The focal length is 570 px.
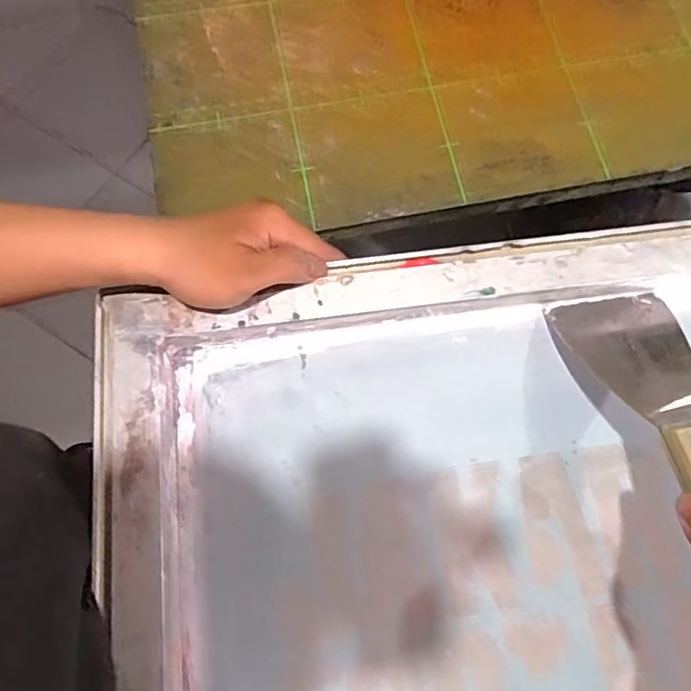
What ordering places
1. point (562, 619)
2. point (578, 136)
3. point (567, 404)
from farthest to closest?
point (578, 136), point (567, 404), point (562, 619)

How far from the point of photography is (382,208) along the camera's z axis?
14.63 inches

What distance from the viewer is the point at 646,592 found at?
11.47 inches

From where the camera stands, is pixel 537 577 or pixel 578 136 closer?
pixel 537 577

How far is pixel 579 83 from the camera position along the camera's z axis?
0.40m

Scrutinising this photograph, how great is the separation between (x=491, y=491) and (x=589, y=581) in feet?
0.22

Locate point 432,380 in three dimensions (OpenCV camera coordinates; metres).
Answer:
(0.053, 0.020, 0.336)

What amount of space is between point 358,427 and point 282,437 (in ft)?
0.14

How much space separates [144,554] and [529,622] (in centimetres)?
20.2

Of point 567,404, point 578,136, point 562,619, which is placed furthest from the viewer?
point 578,136

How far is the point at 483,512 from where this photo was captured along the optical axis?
312 millimetres

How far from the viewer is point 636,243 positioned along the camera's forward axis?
0.33 metres

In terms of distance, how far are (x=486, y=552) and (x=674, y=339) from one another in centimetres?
17.4

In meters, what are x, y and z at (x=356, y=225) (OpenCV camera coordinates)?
(0.009, -0.079, 0.373)

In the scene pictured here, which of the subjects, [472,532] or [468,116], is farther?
[468,116]

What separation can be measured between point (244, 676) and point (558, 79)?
1.411ft

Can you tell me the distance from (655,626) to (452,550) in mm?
110

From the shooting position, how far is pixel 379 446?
327mm

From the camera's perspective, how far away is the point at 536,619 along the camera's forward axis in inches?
11.59

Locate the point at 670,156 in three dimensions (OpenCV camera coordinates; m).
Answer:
(0.225, -0.130, 0.374)

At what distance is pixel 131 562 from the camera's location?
29.8 centimetres

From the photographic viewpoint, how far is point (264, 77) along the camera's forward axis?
0.41 metres

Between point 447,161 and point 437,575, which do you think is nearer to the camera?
point 437,575
